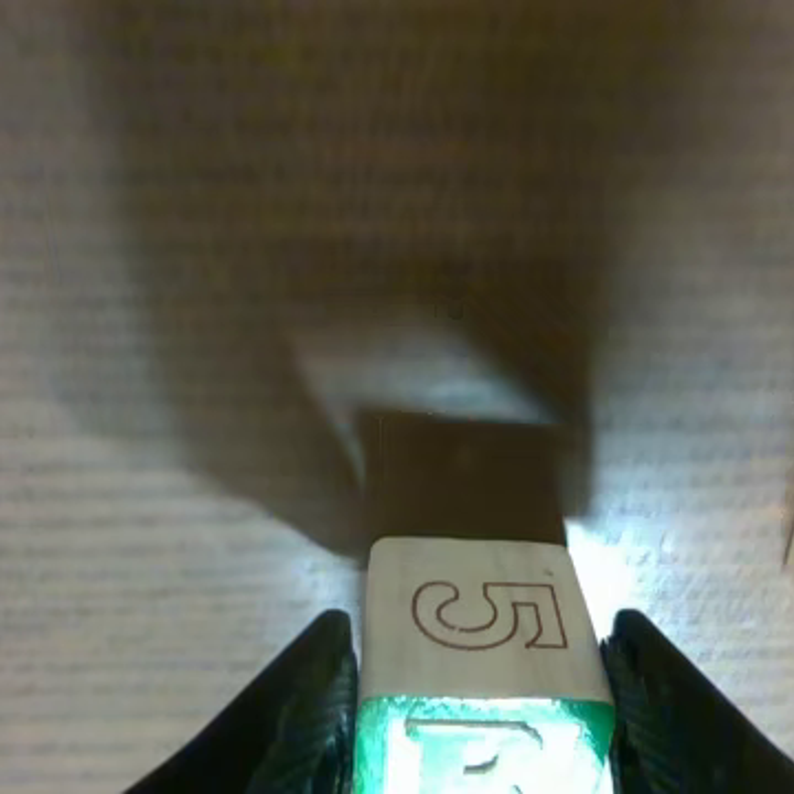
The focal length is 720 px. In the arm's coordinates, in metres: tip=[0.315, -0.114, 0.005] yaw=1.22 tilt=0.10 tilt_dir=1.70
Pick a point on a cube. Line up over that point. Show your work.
Cube: at (484, 687)
Going straight down, the gripper lands at: (466, 651)
Error right in the image ≈ 0.000 m
Error up in the image ≈ 0.008 m (measured in the arm's xy plane; from this camera angle, the point appears below the landing spot)
Image right, in the arm's axes = (cos(yaw), sin(yaw)) = (cos(1.22), sin(1.22)) = (0.344, 0.939)
Image up, in the arm's axes = (-sin(yaw), cos(yaw)) = (-0.939, 0.344)
Move = error right × image right + error up × image up = 0.000 × (0.344, 0.939) + 0.008 × (-0.939, 0.344) = (-0.008, 0.003) m
Goal = tip + move = (0.315, -0.114) + (-0.008, 0.003) = (0.307, -0.111) m
Distance to move = √((-0.008)² + 0.003²) = 0.009 m
Lined up before moving (within 0.02 m)? 0.009 < 0.02, so yes
